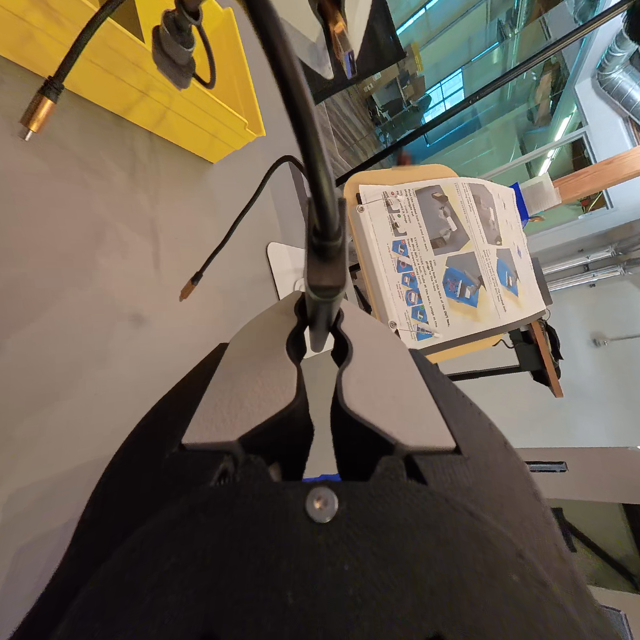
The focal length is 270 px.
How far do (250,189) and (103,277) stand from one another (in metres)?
0.318

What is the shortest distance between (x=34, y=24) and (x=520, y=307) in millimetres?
708

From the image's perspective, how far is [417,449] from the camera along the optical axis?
0.206 ft

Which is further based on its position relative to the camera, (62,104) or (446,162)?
(446,162)

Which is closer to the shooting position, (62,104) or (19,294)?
(19,294)

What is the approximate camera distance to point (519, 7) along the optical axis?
4.344m

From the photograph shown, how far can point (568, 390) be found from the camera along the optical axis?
3691mm

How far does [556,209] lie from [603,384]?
236.0 cm

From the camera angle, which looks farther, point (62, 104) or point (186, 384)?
point (62, 104)

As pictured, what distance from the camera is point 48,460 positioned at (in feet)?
0.663

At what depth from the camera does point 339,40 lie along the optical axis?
11.8cm

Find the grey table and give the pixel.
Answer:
[104, 277]

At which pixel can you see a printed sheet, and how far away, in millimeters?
(450,259), 465 millimeters

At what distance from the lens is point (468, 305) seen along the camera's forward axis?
1.504ft

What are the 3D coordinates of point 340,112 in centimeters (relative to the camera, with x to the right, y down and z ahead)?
(29.0, -293.8, 380.3)

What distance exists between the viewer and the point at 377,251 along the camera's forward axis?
43.2 cm

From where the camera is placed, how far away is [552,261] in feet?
11.961

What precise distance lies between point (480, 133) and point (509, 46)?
1.010 m

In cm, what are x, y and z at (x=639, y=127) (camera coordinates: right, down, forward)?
(323.1, -194.1, 271.3)

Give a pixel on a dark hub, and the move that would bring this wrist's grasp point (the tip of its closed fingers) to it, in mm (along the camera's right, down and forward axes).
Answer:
[323,263], offset (0, -4, -76)

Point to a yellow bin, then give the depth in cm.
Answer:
(138, 86), 28.9 cm
